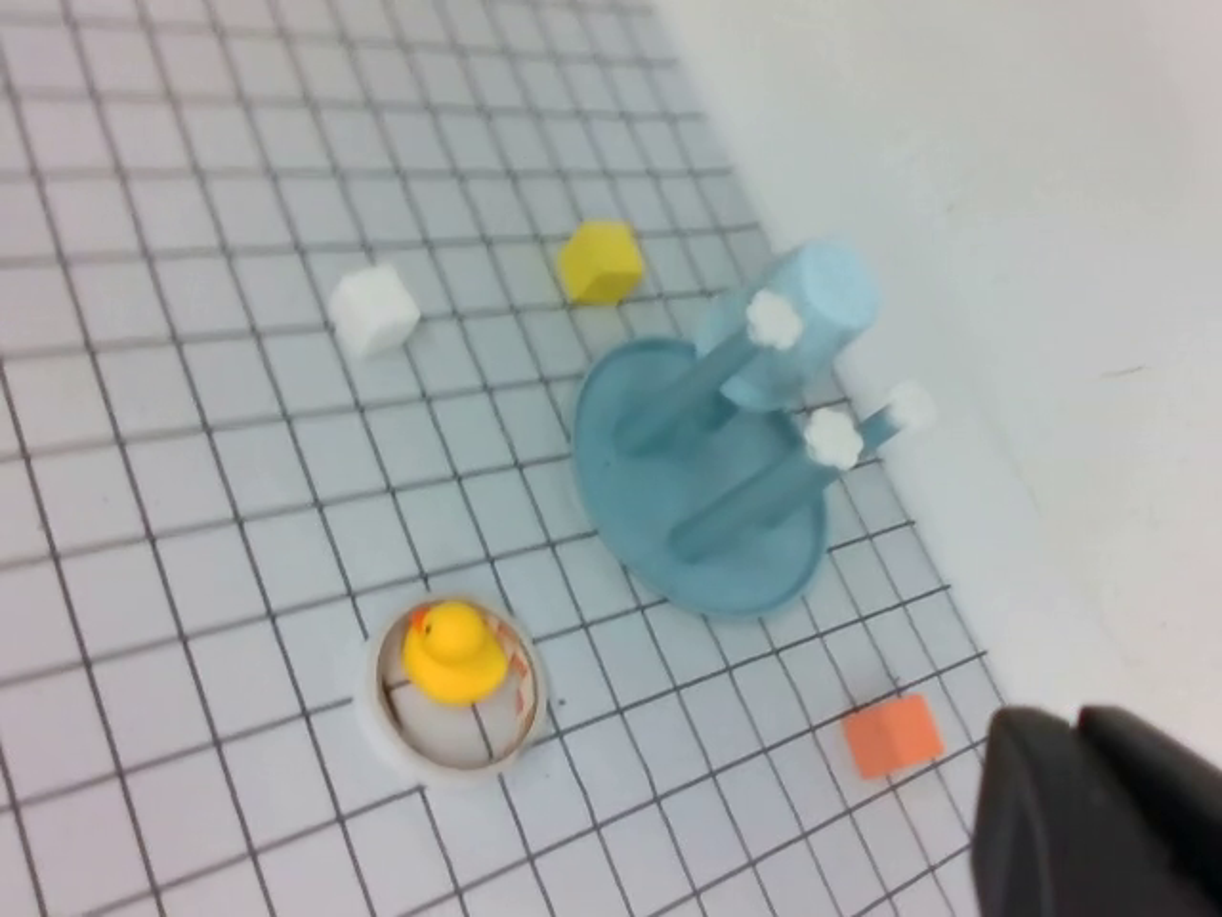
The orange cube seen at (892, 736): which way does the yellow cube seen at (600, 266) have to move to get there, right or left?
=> right
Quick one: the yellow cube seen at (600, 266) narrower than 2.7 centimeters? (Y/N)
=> N
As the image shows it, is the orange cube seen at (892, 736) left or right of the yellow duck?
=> right
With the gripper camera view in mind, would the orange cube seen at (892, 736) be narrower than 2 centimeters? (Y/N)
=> N
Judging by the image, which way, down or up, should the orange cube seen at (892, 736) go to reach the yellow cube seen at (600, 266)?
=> up
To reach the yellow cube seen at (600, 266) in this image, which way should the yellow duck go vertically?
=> up
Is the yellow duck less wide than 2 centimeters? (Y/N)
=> N
